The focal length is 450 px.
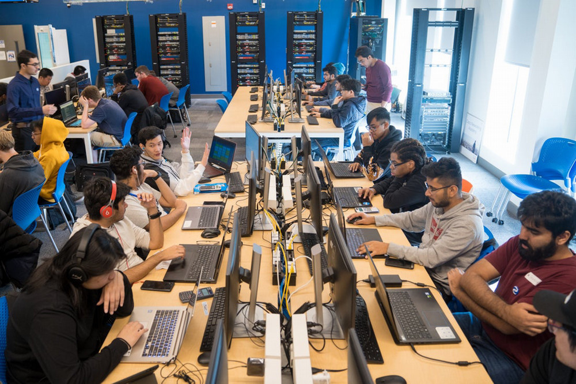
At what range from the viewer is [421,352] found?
1.92 metres

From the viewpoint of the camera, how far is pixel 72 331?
5.62 feet

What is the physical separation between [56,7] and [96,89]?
6602 mm

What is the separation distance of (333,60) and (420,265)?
9615 millimetres

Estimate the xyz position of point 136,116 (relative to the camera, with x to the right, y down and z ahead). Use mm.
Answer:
(-2211, -1095, 6586)

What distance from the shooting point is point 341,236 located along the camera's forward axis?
6.28ft

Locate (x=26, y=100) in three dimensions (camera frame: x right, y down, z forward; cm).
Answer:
(-329, -115, 568)

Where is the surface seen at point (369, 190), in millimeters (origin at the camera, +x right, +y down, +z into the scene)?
(656, -12, 3637)

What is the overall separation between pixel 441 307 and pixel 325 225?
1145mm

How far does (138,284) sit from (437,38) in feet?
24.9

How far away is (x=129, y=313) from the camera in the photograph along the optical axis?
84.0 inches

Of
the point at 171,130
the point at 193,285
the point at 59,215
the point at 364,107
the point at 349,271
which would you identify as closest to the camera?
the point at 349,271

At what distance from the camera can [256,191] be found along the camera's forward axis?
3059 millimetres

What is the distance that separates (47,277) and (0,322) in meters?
0.38

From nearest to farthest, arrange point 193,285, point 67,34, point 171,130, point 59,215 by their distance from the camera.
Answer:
point 193,285 < point 59,215 < point 171,130 < point 67,34

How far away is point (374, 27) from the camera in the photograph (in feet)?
30.7

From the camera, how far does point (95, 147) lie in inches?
235

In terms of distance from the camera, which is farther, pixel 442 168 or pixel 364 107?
pixel 364 107

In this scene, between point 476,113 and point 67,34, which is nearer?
point 476,113

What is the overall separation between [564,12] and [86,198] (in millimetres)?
4538

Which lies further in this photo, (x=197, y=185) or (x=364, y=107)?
(x=364, y=107)

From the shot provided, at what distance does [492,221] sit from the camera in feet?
15.4

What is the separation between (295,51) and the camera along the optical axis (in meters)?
10.2
